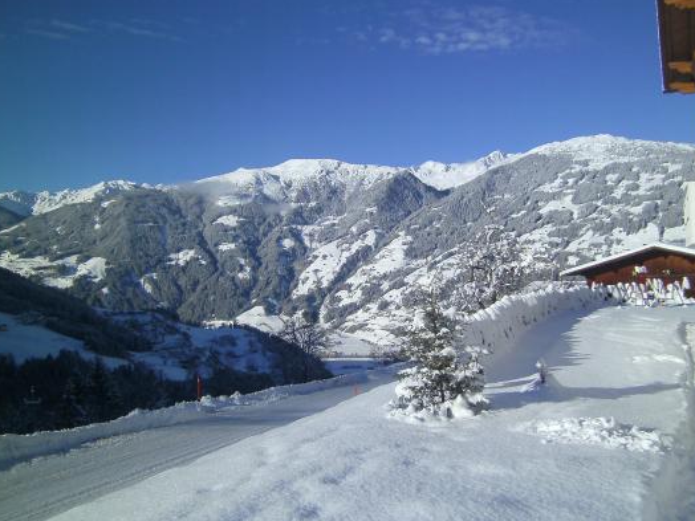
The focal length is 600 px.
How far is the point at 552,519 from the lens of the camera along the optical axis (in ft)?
16.4

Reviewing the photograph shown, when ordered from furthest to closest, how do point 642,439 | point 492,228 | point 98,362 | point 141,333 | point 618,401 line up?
point 141,333, point 492,228, point 98,362, point 618,401, point 642,439

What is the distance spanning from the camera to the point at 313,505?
219 inches

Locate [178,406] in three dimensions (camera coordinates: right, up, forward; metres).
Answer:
(-4.23, -3.65, 14.93)

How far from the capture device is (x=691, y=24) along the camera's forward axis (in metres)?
15.0

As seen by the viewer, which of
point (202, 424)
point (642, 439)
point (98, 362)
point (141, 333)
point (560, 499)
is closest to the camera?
point (560, 499)

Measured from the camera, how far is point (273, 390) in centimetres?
1926

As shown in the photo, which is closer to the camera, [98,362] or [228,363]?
[98,362]

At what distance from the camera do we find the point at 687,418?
27.9ft

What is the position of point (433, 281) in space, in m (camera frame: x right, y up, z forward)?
(1.66, -0.41, 11.55)

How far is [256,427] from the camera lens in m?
13.1

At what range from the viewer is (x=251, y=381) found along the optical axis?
53619mm

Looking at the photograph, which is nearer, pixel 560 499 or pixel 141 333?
pixel 560 499

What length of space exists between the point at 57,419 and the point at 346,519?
2185 centimetres

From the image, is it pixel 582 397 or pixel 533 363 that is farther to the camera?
pixel 533 363

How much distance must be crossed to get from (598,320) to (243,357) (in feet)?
146

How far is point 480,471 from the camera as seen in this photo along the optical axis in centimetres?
634

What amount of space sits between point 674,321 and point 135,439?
1962cm

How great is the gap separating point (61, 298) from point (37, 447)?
4656 centimetres

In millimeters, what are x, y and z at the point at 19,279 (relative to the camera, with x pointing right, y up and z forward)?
(-29013, -1636, 52321)

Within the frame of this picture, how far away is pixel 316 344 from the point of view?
64674 mm

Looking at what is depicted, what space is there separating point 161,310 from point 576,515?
223ft

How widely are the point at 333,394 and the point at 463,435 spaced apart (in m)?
12.2
